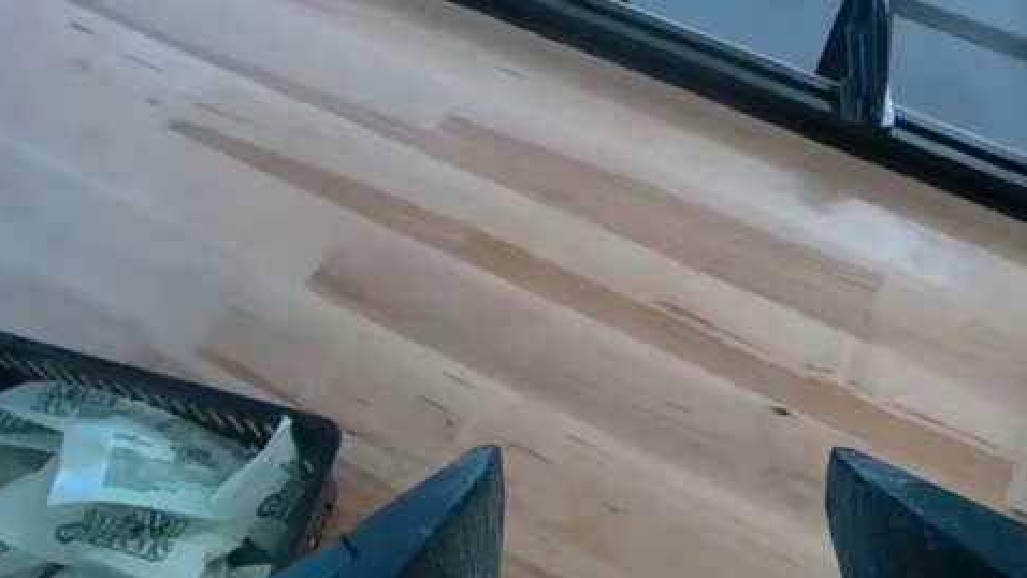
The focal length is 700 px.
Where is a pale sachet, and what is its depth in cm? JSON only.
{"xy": [155, 546], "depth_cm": 20.6}
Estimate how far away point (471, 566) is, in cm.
8.7
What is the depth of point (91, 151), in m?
0.332
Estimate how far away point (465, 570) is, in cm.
8.5
